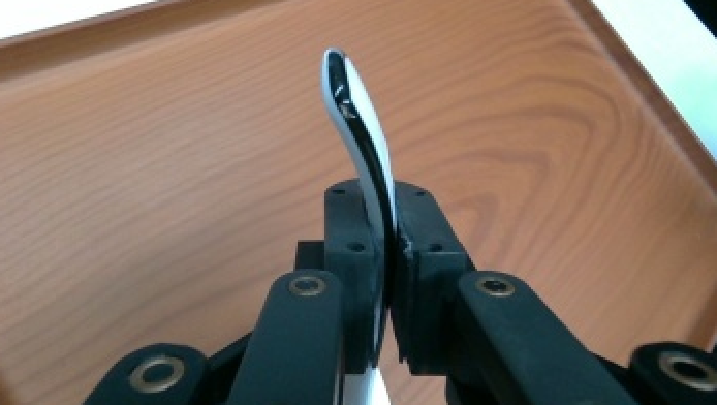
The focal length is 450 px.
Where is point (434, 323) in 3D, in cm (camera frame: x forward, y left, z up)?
(8.4, -1.4, -2.3)

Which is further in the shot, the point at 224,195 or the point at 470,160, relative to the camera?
the point at 470,160

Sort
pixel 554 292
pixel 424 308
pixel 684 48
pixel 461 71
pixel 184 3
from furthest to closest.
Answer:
pixel 684 48
pixel 461 71
pixel 554 292
pixel 184 3
pixel 424 308

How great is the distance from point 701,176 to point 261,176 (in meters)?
0.298

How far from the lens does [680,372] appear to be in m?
0.062

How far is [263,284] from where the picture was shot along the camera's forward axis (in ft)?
0.508

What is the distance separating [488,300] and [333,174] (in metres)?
0.119

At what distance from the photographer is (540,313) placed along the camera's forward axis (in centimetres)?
7.0

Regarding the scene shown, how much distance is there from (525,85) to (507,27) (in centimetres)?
4.1

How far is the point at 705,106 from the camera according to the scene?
0.353 meters

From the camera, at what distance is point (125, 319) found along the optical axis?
133mm

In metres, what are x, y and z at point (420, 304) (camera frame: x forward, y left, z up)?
(0.083, -0.011, -0.019)

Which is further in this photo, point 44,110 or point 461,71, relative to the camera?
point 461,71

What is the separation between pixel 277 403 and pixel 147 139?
132 millimetres

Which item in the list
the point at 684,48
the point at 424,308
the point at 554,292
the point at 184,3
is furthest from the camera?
the point at 684,48

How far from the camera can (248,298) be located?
15.1cm

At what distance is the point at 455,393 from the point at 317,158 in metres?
0.121

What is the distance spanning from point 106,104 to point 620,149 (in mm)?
278

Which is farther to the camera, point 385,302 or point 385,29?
point 385,29

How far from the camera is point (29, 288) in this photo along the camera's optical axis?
126 mm

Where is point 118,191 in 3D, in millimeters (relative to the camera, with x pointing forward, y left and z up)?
(146, 80, 4)

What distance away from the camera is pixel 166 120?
0.162 metres

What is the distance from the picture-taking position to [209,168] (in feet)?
0.533
